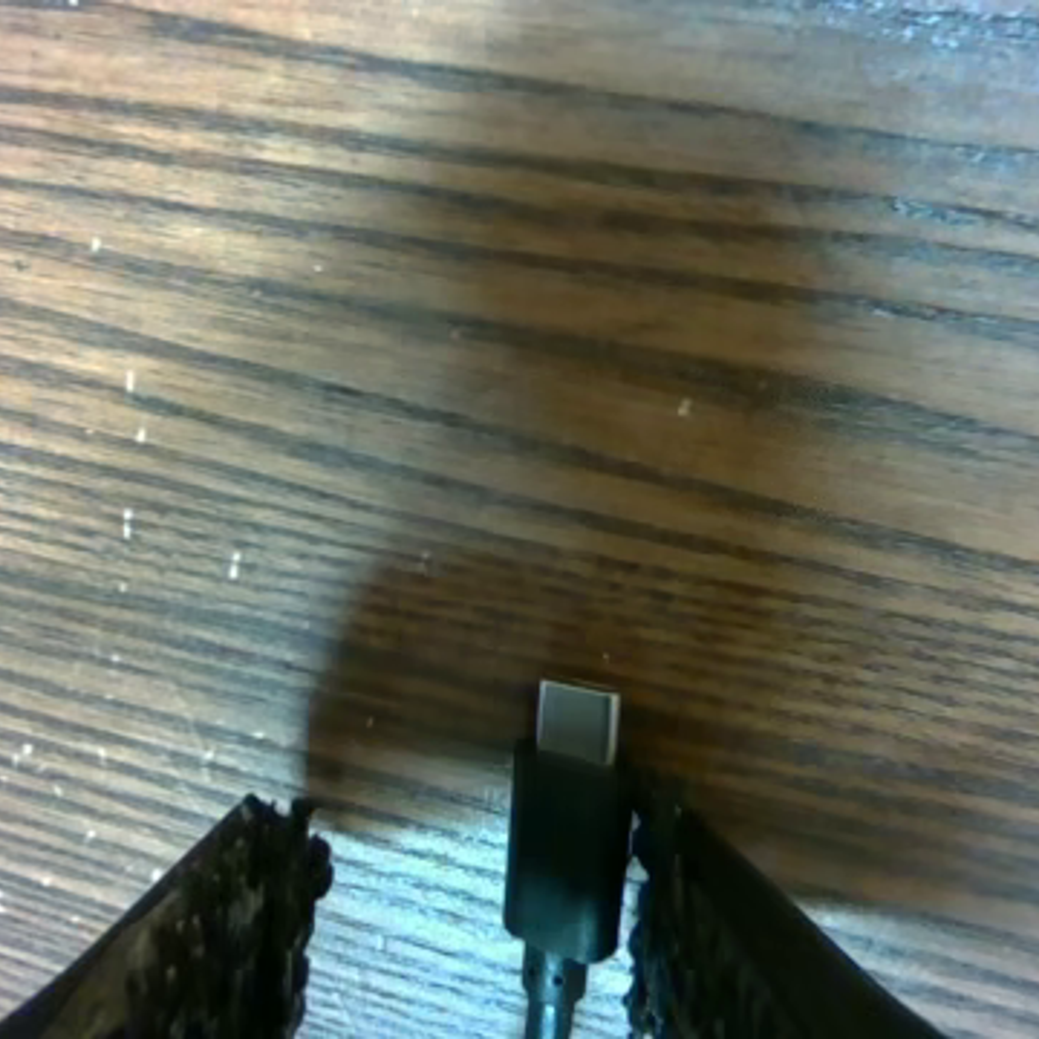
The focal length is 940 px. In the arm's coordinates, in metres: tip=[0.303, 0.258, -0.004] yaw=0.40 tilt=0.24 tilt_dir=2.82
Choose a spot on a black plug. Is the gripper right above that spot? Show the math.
Black plug: at (567, 826)
Where the gripper would land: (482, 860)
Gap right in the image ≈ 0.008 m
Gap up in the image ≈ 0.005 m
Image right, in the arm's axes = (cos(yaw), sin(yaw)) = (cos(0.40), sin(0.40)) = (0.921, 0.389)
Image up, in the arm's axes = (-sin(yaw), cos(yaw)) = (-0.389, 0.921)
Move = gap right × image right + gap up × image up = 0.008 × (0.921, 0.389) + 0.005 × (-0.389, 0.921) = (0.005, 0.008) m
New position = tip + move = (0.303, 0.258) + (0.005, 0.008) = (0.308, 0.266) m
Distance to move = √(0.005² + 0.008²) = 0.009 m
Lined up (within 0.02 m)? 0.009 < 0.02, so yes
